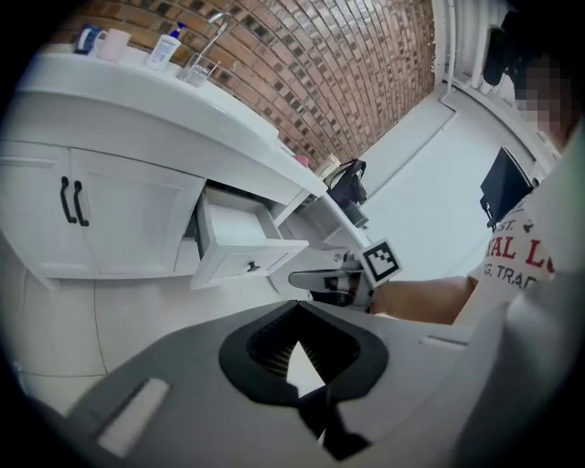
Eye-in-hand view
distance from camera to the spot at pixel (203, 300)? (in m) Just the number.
0.584
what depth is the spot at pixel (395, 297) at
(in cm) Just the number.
19.4
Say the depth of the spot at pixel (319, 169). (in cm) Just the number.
88.1
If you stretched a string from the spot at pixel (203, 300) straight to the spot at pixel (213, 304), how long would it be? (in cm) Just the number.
5.7
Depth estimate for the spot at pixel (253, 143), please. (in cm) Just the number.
24.7
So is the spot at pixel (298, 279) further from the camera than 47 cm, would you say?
No.
